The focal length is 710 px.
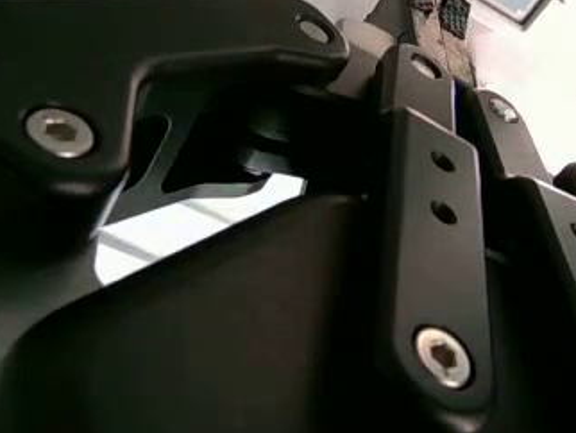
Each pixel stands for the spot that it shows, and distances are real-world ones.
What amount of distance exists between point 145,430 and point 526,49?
0.633ft

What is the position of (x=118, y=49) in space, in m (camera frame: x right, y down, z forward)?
(-0.021, -0.022, 0.093)

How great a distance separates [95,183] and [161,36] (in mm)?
31

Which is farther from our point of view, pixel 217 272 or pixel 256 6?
pixel 256 6

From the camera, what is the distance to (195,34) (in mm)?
103

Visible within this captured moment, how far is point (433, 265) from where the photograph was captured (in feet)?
0.274

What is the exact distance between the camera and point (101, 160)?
7.7 cm

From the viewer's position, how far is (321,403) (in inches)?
2.79

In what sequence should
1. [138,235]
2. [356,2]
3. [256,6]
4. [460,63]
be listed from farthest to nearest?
[138,235], [356,2], [460,63], [256,6]

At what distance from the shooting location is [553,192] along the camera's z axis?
0.364 feet

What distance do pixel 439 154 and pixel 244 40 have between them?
34mm

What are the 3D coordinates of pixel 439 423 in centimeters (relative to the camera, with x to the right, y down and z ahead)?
(1.4, 2.0, 6.7)

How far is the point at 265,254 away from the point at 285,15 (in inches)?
2.09

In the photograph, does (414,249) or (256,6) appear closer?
(414,249)

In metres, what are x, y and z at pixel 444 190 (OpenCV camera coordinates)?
(0.022, -0.004, 0.097)

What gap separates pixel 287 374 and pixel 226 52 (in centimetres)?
5.2

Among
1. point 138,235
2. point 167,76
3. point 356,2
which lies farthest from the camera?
point 138,235

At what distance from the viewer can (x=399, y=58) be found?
0.128 metres

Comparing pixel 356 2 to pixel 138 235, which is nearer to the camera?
pixel 356 2

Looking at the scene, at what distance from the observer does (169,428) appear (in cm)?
6.2

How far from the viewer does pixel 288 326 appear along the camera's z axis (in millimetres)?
76

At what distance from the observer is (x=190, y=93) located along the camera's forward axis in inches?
4.05
